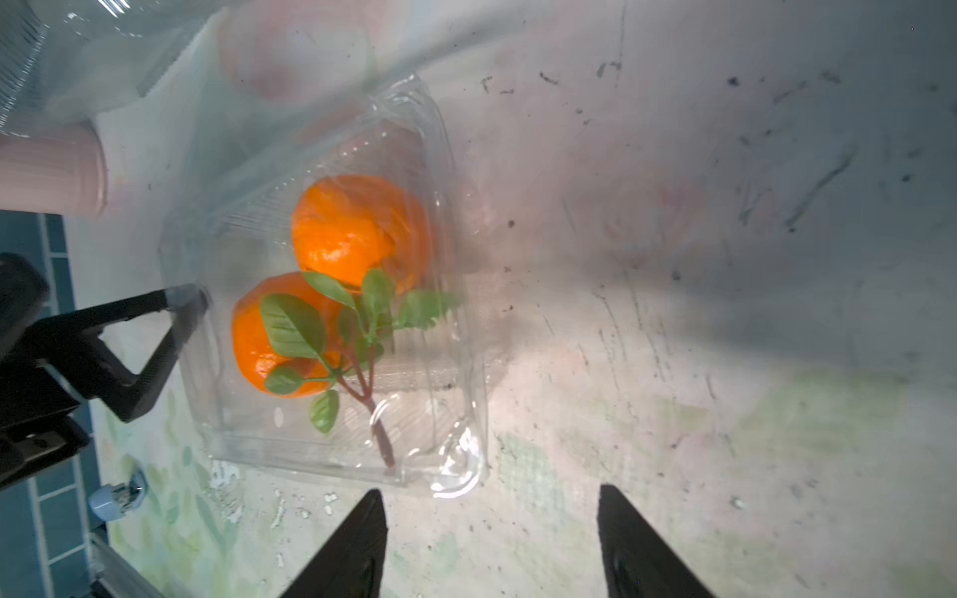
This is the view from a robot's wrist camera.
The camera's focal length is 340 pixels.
Q: Could you estimate how far the container at x=443, y=457 is from the fingertips of the gripper (inches)?
A: 4.3 inches.
